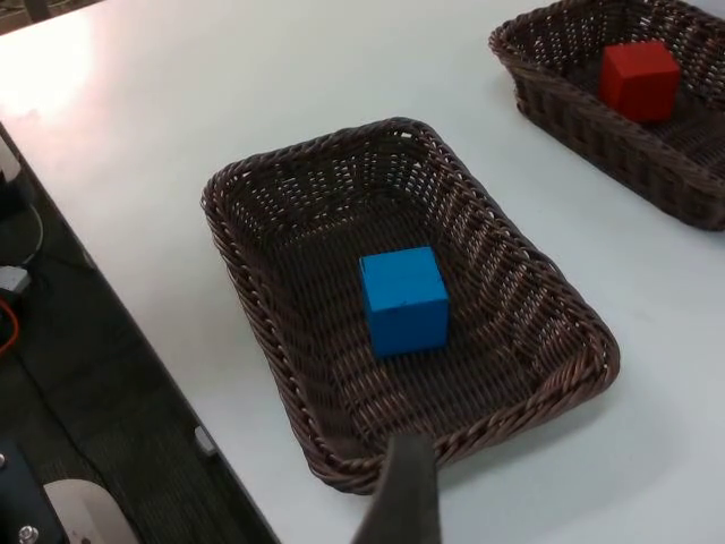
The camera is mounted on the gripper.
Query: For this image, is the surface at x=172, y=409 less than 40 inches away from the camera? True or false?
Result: false
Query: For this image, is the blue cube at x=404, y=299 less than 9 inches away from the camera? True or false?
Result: false
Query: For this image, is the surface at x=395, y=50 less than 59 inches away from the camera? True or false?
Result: true
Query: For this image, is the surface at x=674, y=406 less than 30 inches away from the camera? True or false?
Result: true
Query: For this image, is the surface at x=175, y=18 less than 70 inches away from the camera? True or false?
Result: true
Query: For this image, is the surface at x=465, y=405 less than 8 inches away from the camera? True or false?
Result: false
